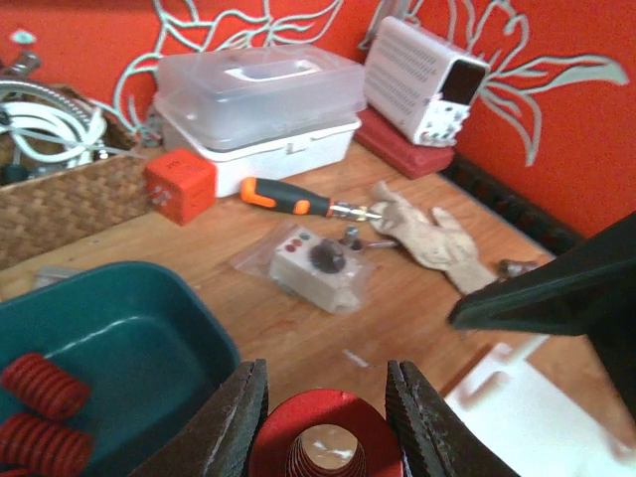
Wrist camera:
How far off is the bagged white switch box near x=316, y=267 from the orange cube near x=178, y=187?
173 mm

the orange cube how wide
80 mm

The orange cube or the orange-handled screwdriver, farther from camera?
the orange-handled screwdriver

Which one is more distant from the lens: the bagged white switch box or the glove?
the glove

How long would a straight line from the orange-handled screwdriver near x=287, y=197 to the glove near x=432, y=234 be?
195 mm

